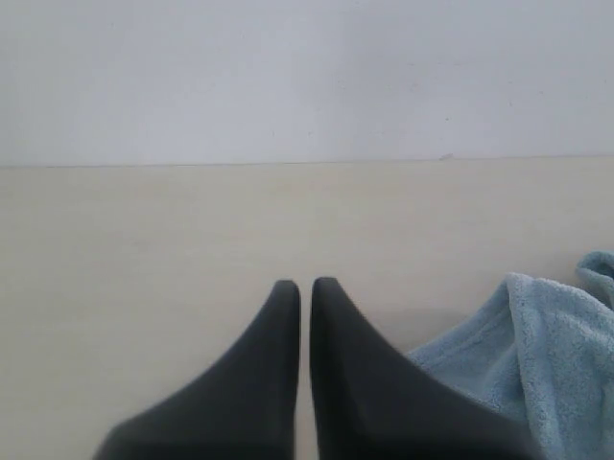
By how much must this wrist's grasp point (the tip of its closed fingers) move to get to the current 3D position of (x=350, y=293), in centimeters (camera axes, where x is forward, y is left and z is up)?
(32.1, -4.1, -4.7)

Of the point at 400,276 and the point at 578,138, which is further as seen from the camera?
the point at 578,138

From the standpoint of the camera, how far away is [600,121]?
2.469ft

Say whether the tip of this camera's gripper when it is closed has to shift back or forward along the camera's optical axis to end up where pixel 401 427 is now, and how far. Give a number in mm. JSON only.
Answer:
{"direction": "back", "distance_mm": 65}

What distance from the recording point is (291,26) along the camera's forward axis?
60.6 centimetres

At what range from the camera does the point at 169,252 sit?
0.490m

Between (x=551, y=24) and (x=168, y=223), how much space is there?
577 millimetres

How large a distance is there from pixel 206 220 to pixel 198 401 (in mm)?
496

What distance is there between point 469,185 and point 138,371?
1.621 feet

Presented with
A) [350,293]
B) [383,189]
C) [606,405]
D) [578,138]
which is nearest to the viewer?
[606,405]

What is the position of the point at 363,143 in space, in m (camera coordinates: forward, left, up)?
(0.707, -0.087, 0.099)

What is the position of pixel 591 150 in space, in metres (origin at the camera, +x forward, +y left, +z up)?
(0.779, -0.467, 0.095)

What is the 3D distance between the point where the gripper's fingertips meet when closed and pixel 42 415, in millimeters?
289

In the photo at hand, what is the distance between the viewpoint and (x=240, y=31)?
0.599m

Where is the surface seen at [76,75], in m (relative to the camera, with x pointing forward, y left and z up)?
(0.596, 0.286, 0.167)

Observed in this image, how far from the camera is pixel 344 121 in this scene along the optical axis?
68.4cm

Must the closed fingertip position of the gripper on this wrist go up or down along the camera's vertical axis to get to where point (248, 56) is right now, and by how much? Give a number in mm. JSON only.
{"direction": "up", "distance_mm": 231}

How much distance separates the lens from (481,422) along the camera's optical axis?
2.25 inches

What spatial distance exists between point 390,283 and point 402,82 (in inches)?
13.04

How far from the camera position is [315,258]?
1.605 ft

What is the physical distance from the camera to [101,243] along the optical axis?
499 millimetres

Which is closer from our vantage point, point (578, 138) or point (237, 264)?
point (237, 264)

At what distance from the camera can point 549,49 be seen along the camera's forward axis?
67.6 cm

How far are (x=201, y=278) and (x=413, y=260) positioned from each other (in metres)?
0.216

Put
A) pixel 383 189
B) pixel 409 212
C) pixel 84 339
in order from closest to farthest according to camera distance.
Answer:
pixel 84 339, pixel 409 212, pixel 383 189

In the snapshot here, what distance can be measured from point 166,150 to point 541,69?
21.70 inches

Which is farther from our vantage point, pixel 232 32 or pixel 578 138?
pixel 578 138
